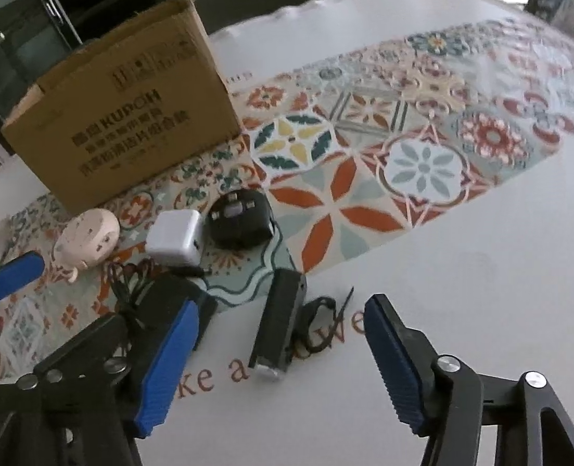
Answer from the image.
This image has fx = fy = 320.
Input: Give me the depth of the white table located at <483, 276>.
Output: 19.6 cm
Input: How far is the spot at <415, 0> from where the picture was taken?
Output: 48.3 cm
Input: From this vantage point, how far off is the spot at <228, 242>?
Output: 24.2 cm
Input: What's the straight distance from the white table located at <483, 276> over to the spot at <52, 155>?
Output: 40.0 cm
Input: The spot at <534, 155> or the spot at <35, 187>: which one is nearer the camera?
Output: the spot at <534, 155>
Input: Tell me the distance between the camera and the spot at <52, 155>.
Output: 25.7 cm
